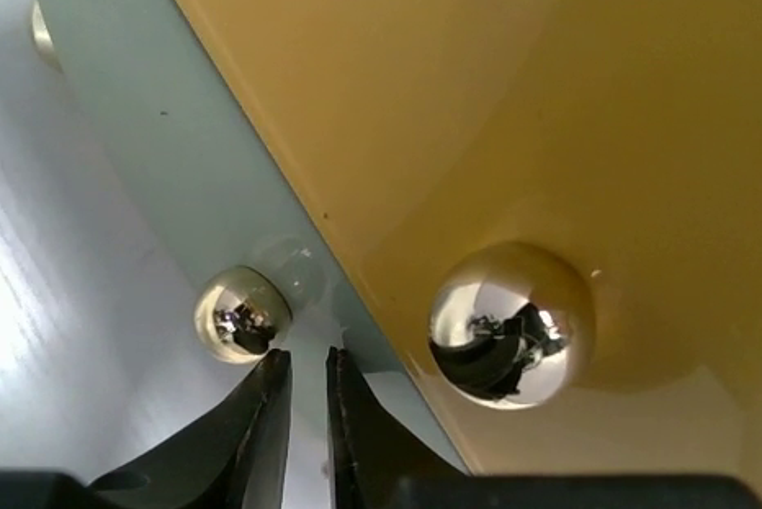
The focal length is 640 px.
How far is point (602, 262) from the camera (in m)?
0.081
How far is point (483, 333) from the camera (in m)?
0.081
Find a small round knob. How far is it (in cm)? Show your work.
Position in the image: (514, 316)
Opposite edges: (454, 383), (569, 267)
Apparent span = sqrt((569 - 454)^2 + (383 - 267)^2) = 163 px
Real span: about 2.1 cm
Depth = focal length * real span / apparent span = 640 * 2.1 / 163 = 8.2 cm
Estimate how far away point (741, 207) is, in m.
0.066
